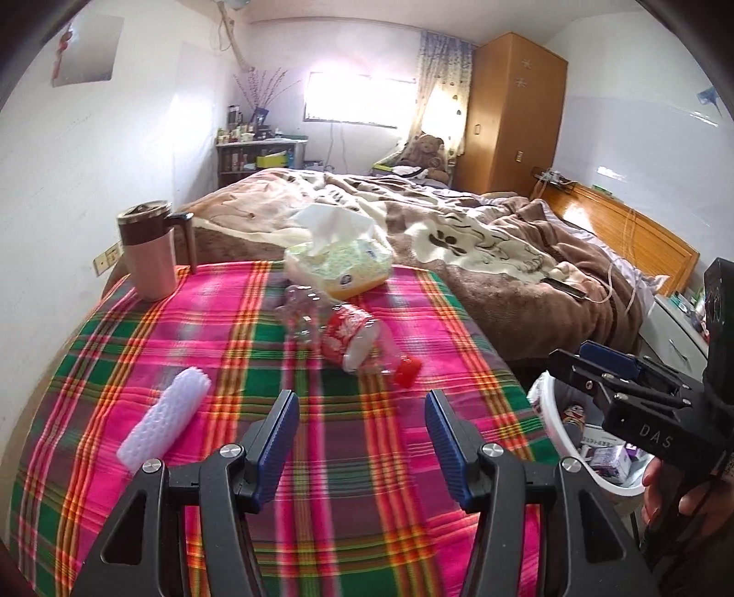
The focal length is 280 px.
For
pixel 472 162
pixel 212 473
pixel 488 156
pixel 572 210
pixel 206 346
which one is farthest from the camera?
pixel 472 162

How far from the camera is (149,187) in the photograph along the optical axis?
43.05 inches

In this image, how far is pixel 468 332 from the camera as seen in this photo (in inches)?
13.73

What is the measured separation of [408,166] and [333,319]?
2.406m

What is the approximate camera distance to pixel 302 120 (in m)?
2.021

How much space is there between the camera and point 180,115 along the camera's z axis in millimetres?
1123

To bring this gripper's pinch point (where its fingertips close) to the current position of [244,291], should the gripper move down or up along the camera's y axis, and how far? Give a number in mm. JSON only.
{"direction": "up", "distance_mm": 77}

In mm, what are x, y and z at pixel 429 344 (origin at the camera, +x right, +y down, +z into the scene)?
(75, 25, 321)

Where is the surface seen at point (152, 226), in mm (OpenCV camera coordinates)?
(-271, -123, 271)

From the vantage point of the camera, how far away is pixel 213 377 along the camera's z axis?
243 millimetres

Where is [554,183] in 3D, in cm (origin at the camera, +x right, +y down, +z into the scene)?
(123.7, -90.6, 136.4)

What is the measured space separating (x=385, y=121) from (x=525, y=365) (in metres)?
2.413

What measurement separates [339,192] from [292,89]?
6.049 ft

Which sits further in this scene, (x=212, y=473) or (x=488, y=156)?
(x=488, y=156)

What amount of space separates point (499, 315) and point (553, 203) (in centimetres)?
158.6

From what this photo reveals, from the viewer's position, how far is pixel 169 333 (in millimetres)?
276

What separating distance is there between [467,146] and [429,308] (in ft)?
7.681

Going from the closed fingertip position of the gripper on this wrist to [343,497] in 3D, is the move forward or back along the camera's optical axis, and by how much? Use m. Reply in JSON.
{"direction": "forward", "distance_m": 0.045}

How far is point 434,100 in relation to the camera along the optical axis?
6.077 ft

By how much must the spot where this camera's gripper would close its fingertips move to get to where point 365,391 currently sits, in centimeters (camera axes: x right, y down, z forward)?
(0.1, 2.9, 12.7)

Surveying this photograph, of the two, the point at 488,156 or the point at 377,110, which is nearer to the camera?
the point at 488,156

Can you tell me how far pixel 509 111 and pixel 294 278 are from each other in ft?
6.739

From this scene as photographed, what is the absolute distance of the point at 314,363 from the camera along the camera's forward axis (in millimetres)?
278

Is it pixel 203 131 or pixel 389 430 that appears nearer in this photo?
pixel 389 430

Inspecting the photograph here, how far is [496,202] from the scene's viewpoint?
1.586 metres

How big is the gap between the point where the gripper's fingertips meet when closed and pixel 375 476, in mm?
103

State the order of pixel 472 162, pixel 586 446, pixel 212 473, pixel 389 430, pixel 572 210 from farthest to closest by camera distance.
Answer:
pixel 472 162 > pixel 572 210 > pixel 586 446 > pixel 389 430 > pixel 212 473
